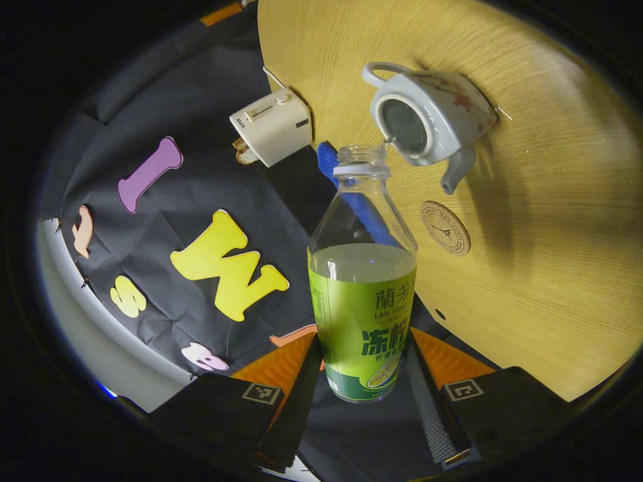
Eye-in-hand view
Question: How far away from the viewer does the spot at pixel x=255, y=387 sit, in centimetres?
Answer: 6.6 cm

Question: Depth order question: does the spot at pixel x=301, y=375 come after the spot at pixel x=346, y=381 going away from the camera? Write 1 for yes and 0 for no.
Answer: 0

Question: For this image, determine the depth of the spot at pixel x=270, y=384. (Unit: centimetres)
Answer: 7.4 cm

